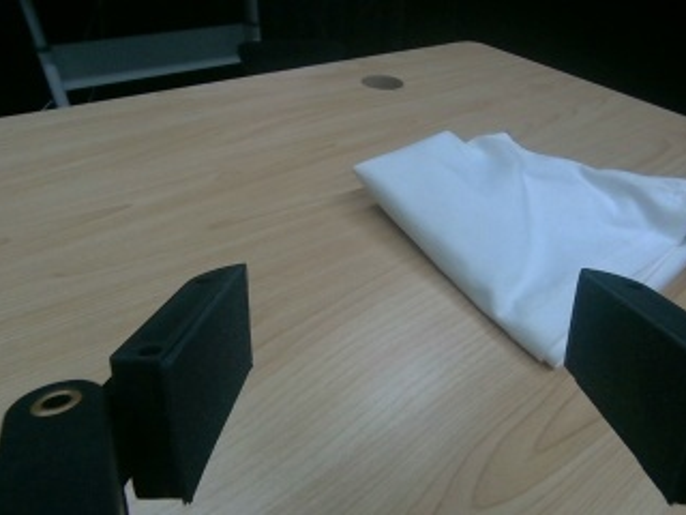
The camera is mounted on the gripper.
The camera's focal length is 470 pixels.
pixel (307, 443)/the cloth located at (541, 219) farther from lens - the cloth located at (541, 219)
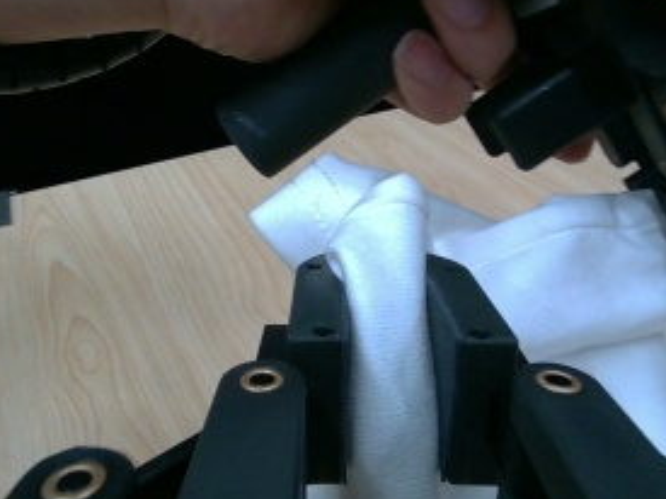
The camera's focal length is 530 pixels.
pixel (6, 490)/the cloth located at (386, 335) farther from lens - pixel (6, 490)
